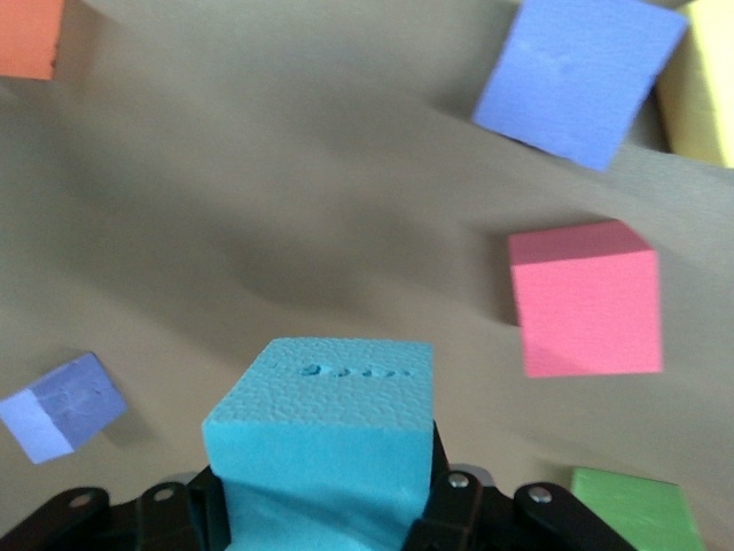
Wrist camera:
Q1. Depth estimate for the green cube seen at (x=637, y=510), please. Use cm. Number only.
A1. 26.1

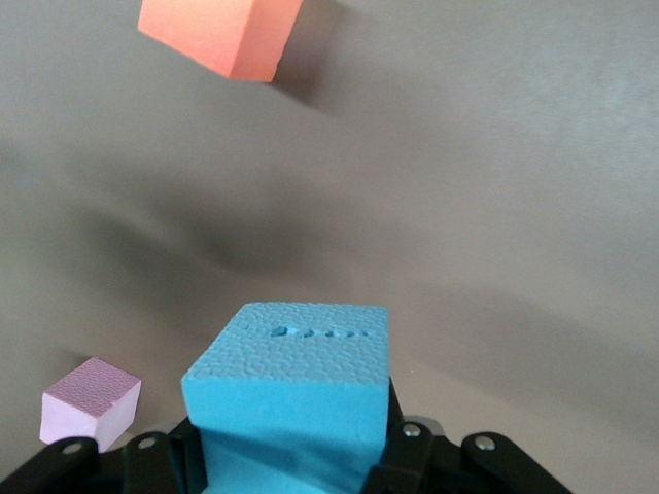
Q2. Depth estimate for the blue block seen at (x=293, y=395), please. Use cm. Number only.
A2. 10.7

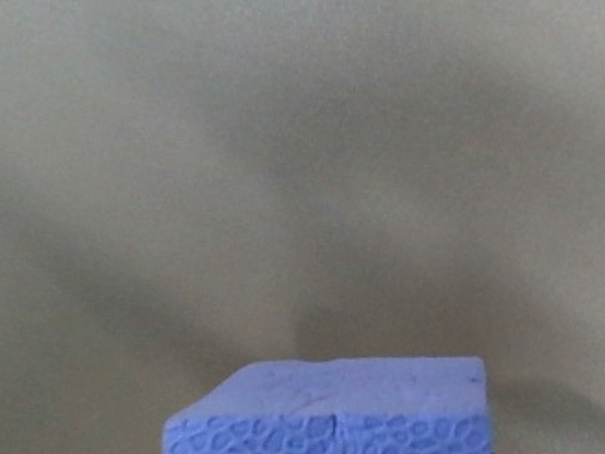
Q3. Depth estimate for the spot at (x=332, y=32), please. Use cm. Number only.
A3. 21.7

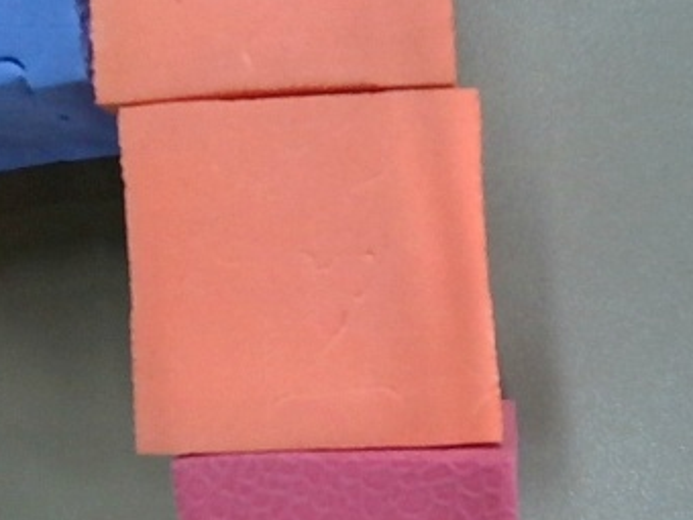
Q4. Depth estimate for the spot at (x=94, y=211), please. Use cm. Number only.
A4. 20.1

